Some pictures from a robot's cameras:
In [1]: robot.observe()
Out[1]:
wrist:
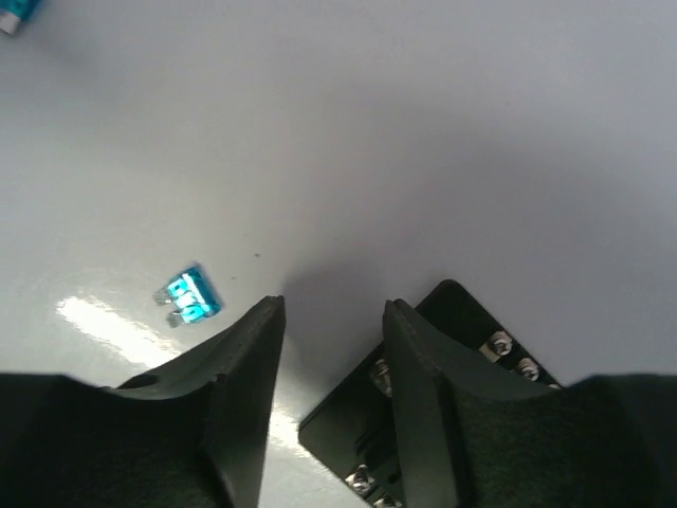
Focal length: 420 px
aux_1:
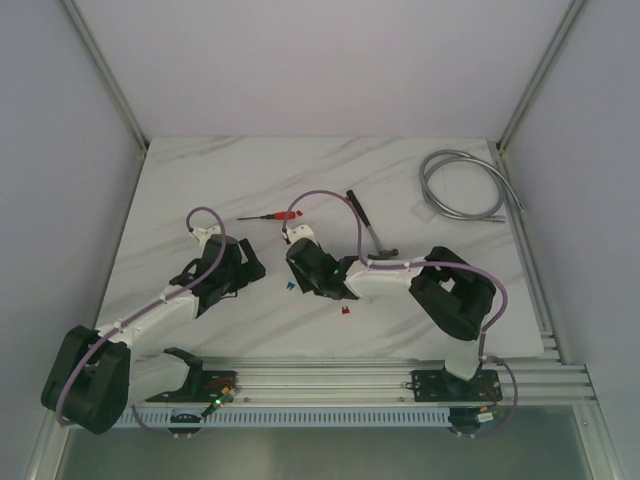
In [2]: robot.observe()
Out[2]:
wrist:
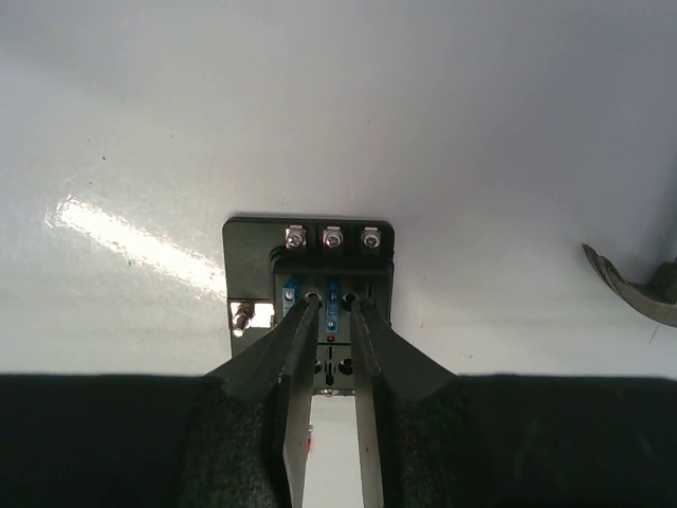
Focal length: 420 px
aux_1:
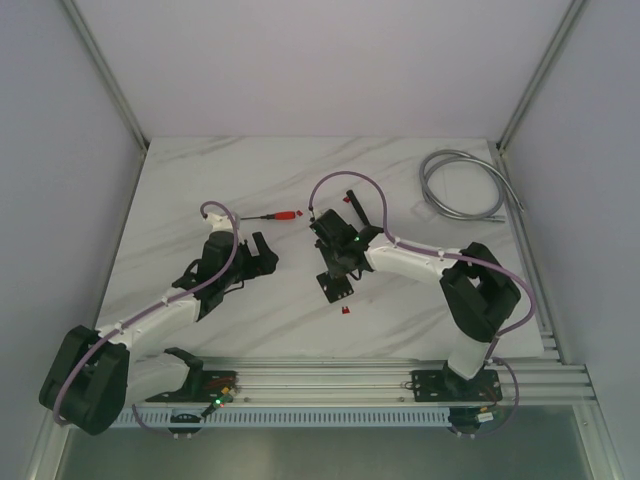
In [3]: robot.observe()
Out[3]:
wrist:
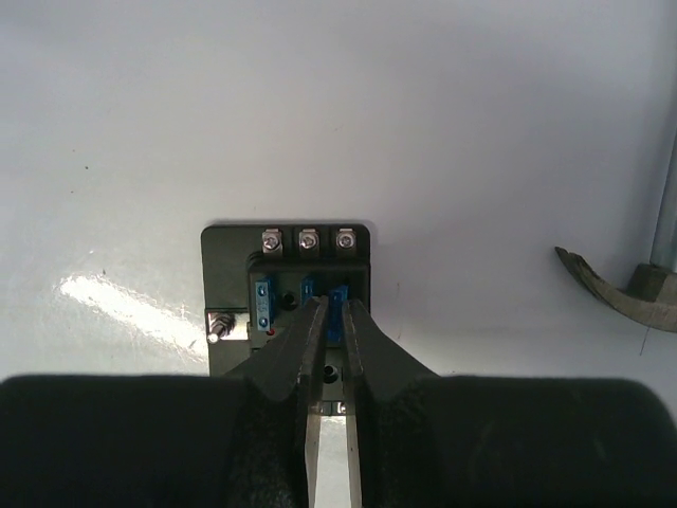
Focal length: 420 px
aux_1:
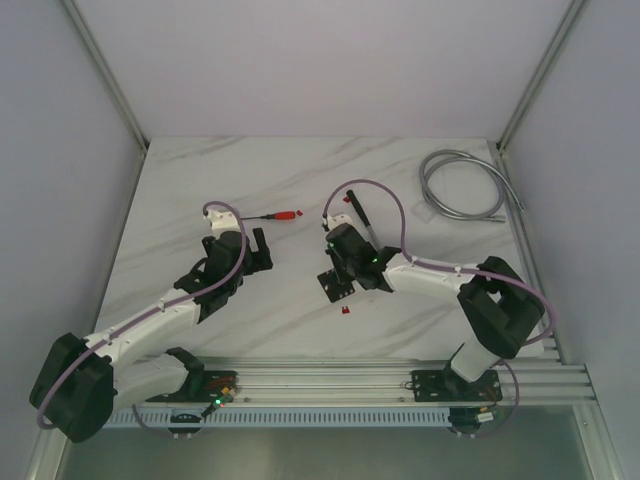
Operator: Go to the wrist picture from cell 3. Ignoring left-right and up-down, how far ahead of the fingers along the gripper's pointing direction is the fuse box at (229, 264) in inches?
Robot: 1.0
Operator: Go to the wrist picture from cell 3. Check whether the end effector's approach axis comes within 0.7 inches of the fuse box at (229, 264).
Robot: nope
